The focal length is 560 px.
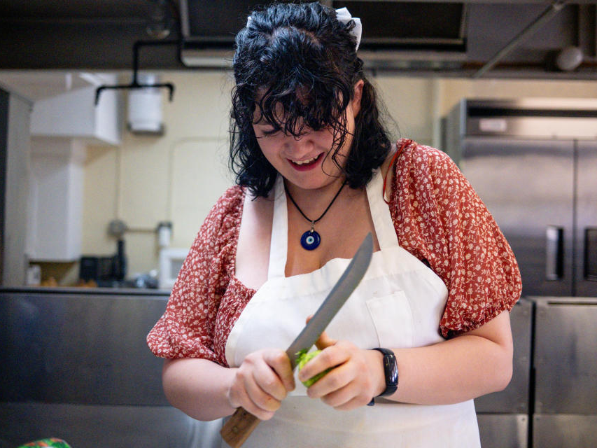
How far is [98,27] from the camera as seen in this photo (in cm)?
263

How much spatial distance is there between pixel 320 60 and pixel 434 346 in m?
0.43

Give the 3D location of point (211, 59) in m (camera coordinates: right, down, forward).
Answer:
(-0.36, -0.69, 2.33)

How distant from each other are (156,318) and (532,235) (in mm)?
2705

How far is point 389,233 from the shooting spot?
2.85 feet

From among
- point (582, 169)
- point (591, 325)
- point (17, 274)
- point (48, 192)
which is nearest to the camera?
point (591, 325)

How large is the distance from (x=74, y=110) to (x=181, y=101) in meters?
0.89

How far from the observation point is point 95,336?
151cm

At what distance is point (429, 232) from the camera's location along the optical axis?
85cm

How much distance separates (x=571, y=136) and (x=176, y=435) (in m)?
3.02

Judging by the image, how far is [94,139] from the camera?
424 centimetres

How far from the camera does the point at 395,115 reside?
12.5 feet

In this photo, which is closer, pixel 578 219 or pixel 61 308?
pixel 61 308

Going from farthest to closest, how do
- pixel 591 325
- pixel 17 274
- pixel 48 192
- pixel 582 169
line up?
pixel 48 192, pixel 582 169, pixel 17 274, pixel 591 325

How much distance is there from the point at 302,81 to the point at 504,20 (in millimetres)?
2356

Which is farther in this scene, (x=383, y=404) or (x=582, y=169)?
(x=582, y=169)

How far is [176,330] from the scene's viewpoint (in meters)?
0.89

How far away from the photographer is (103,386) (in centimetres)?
150

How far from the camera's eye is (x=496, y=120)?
344cm

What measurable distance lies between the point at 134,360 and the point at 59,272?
3.38m

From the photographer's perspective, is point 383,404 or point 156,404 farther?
point 156,404

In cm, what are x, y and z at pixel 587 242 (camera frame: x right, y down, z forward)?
(182, 12, 346)

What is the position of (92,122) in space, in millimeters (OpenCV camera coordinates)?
(-1475, -728, 4004)
